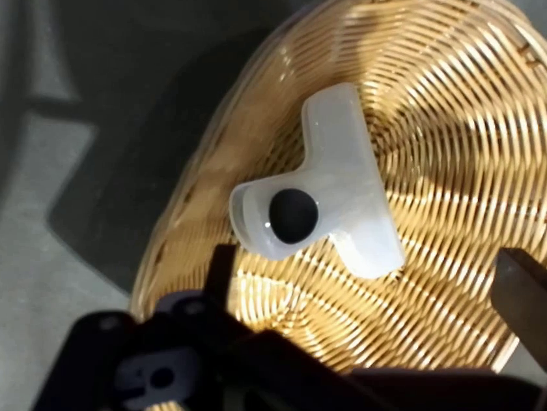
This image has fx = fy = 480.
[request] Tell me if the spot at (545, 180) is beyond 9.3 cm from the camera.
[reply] Yep
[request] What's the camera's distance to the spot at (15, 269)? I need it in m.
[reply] 0.225 m
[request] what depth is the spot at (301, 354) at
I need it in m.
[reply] 0.091 m
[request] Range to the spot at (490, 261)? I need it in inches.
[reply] 8.7 in
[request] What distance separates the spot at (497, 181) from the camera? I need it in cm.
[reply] 21.9 cm
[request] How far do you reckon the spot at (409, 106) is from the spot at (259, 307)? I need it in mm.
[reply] 128 mm
